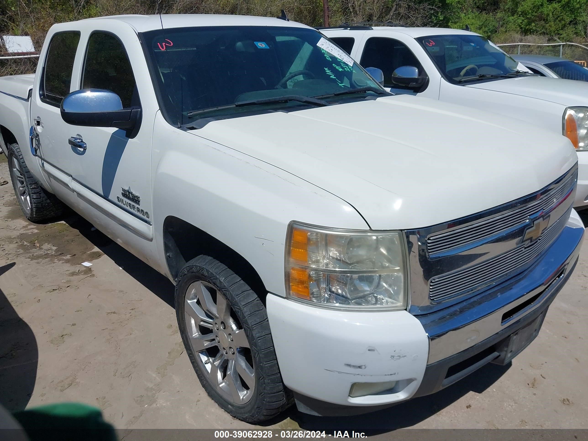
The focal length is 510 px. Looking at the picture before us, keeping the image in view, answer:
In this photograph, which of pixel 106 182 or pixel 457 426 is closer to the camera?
pixel 457 426

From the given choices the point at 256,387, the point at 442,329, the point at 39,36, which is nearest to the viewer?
the point at 442,329

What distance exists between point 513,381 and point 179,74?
2.57 metres

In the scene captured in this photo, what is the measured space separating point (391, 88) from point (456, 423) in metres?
4.04

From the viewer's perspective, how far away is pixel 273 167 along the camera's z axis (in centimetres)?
215

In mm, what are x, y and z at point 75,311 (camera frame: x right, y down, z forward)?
(-1591, 667, 3686)

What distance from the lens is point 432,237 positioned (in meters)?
1.91

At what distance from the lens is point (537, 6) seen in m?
31.5

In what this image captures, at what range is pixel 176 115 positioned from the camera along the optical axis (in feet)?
8.97

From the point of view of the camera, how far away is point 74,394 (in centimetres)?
284

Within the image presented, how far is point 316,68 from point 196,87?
0.94 meters

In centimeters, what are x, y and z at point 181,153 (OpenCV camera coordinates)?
(-56, -33, 252)

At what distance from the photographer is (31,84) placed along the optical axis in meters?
4.76

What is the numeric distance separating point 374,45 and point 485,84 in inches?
56.6

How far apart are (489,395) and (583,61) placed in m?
17.0

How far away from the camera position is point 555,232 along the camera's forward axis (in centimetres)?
260

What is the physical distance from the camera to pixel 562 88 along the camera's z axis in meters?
4.87

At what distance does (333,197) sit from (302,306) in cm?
44

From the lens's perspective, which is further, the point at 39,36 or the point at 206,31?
the point at 39,36

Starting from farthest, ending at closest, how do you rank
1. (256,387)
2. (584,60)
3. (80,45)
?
(584,60) > (80,45) > (256,387)

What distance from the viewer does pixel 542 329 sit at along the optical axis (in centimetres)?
330

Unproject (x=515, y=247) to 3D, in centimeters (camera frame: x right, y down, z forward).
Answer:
(96, 12, 220)

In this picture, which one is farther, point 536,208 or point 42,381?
point 42,381
